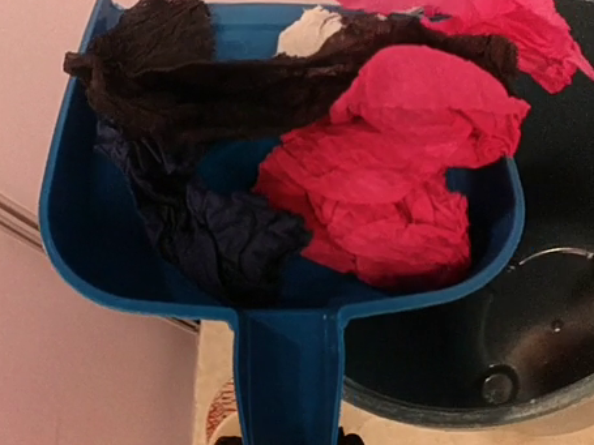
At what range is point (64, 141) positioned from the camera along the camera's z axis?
0.341 ft

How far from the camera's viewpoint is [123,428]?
55.2cm

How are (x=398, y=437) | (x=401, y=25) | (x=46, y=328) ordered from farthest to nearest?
(x=46, y=328), (x=398, y=437), (x=401, y=25)

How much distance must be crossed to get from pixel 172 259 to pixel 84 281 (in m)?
0.02

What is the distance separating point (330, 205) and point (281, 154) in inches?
0.63

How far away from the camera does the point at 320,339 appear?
8.8cm

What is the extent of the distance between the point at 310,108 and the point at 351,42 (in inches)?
0.69

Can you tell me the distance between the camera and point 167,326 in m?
0.71

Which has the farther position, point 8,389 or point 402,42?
point 8,389

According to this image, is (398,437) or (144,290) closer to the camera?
(144,290)

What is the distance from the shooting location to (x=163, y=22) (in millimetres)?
119

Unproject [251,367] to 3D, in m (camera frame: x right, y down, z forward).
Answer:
(-0.009, 0.028, 0.086)

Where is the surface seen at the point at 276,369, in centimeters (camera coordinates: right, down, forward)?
(-0.4, 2.9, 8.6)

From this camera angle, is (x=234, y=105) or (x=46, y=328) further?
(x=46, y=328)

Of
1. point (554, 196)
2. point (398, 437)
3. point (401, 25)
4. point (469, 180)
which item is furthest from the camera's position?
point (398, 437)

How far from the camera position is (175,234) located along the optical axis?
0.11 meters

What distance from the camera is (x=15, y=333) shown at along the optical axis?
48.5cm

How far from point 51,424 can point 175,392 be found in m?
0.22

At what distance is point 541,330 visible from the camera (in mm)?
378

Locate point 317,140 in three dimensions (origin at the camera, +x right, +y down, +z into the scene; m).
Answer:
(0.005, -0.018, 0.099)

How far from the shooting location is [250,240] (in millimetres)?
101

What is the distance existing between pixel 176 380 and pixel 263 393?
2.142 feet

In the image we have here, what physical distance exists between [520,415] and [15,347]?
0.55m
